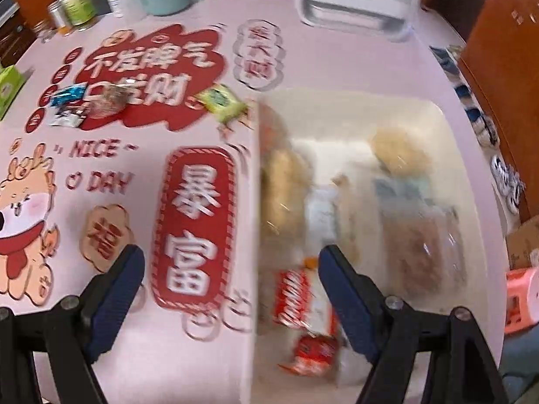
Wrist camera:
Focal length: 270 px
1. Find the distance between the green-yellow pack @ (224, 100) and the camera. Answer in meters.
Close to 0.362m.
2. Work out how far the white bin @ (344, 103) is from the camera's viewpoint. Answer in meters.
It's roughly 0.273m from the lens.
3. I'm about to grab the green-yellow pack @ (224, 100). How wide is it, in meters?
I'd say 0.044m.
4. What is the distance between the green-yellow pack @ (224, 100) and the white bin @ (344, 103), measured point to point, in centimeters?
~16.4cm
